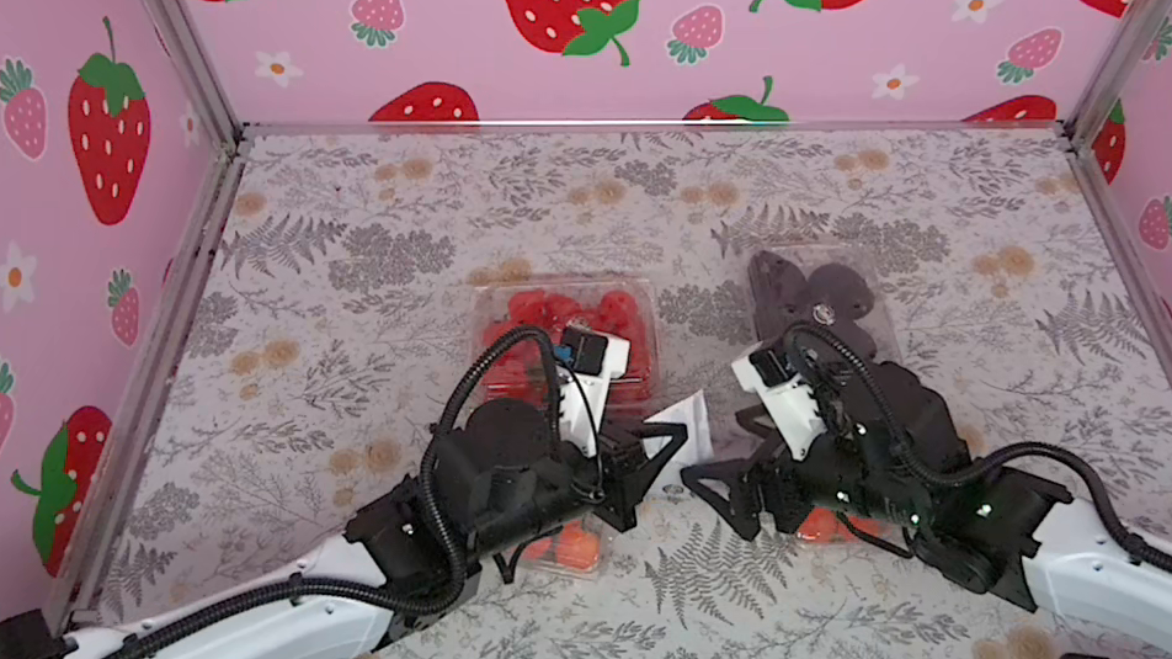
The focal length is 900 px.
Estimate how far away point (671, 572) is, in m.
0.86
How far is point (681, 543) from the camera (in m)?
0.88
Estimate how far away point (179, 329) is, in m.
1.07
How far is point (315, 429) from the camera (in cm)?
95.9
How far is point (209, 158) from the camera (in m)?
1.26
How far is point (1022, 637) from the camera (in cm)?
82.9
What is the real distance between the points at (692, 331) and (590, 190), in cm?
24.8
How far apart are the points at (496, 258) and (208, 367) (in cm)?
34.7
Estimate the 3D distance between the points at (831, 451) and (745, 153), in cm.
58.1
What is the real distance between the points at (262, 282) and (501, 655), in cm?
52.2
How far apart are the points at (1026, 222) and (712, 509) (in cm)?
64.1
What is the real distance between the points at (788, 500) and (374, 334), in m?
0.53
